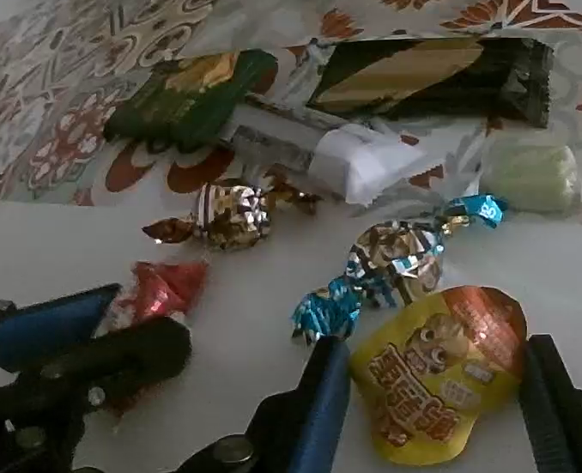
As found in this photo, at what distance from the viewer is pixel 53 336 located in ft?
0.511

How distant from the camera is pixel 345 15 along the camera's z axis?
242mm

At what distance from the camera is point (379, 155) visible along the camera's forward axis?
0.158 m

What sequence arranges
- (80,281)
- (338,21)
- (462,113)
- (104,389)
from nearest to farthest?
(104,389) → (462,113) → (80,281) → (338,21)

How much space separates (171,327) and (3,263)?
14.9 centimetres

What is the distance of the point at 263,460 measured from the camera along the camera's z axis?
0.079 metres

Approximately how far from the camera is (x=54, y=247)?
231mm

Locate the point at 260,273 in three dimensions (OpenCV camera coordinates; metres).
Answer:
(-0.010, 0.012, 0.171)

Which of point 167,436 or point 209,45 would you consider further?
point 209,45

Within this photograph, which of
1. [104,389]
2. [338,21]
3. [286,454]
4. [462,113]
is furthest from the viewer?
[338,21]

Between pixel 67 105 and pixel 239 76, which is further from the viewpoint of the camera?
pixel 67 105

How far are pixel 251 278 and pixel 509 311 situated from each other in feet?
0.283

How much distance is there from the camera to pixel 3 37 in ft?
1.813

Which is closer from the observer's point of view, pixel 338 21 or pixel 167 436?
pixel 167 436

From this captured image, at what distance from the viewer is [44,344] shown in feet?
0.505

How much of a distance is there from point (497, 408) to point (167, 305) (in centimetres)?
10.1

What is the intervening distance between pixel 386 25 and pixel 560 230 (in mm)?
134

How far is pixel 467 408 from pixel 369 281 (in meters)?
0.042

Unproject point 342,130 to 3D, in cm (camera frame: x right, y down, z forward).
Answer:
(1.6, -3.5, 17.1)

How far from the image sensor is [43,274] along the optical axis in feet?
0.735

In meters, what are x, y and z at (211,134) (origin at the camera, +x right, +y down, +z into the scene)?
(-0.032, -0.038, 0.201)

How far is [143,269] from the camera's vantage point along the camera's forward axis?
0.166 m

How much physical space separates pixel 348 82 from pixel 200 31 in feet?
0.474
